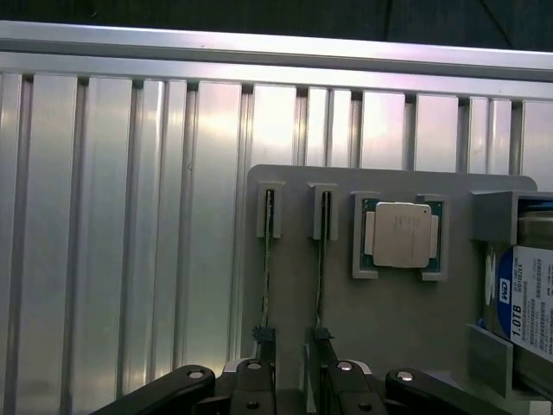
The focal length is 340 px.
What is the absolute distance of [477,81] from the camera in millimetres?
249

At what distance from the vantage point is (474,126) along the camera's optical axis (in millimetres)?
249

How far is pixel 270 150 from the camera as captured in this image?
24.6 centimetres

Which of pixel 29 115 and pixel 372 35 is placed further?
pixel 372 35

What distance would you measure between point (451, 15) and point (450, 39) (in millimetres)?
82

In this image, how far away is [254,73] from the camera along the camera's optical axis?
0.810 feet

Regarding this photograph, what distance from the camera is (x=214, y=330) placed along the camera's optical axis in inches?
9.55

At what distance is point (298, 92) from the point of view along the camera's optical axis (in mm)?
251

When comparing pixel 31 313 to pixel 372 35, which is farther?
pixel 372 35

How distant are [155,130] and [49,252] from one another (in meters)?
0.116

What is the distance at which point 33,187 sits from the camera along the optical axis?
242mm

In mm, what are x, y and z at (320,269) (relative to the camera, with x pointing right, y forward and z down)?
(31, 233, 40)

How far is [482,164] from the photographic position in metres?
0.248

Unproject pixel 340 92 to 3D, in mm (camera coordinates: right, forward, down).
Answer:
(48, 248, -87)

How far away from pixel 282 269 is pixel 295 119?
10.8cm

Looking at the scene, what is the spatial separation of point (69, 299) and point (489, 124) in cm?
33.2

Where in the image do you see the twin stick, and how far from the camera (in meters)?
(267, 269), 0.231 meters

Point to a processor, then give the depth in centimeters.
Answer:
(401, 233), 22.5 centimeters

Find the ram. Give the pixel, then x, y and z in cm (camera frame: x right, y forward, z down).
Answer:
[322, 269], at (3.2, 23.2, 3.9)
